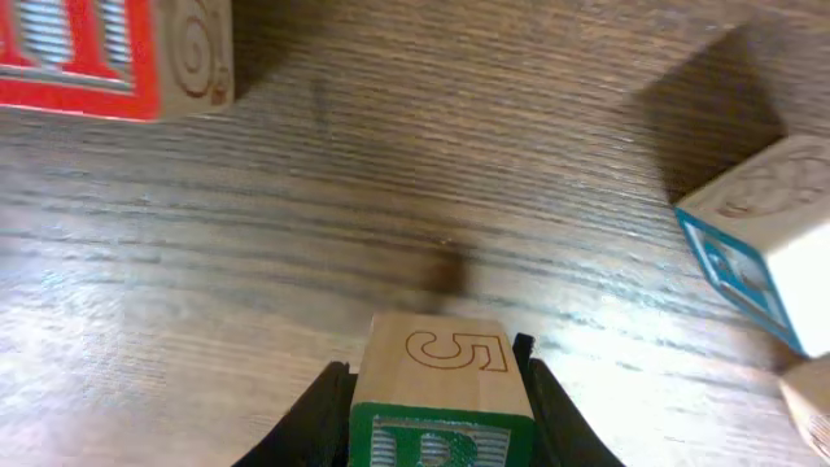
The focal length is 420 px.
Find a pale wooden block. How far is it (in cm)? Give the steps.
Pixel: (442, 414)
Edges: (355, 390), (524, 390)
Size in pixels = 524 - 355 = 169 px
Real size ≈ 3.0 cm
Depth = focal length × real size / size in pixels = 420 × 3.0 / 169 = 7.5 cm
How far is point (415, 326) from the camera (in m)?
0.091
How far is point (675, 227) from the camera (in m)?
0.106
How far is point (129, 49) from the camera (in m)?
0.062
